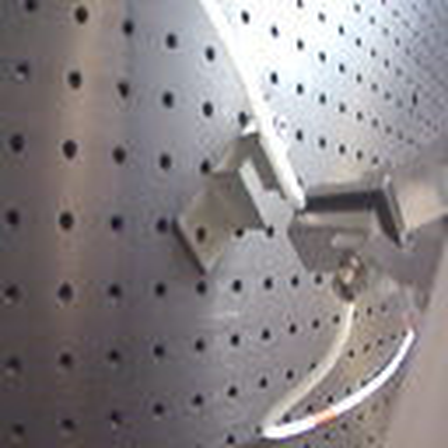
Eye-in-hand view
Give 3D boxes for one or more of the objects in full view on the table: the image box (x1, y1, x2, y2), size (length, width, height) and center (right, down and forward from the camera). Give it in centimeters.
gray metal bracket: [175, 130, 276, 270], [5.8, 3.8, 2.9], [0.8, -0.6, 19.5] cm

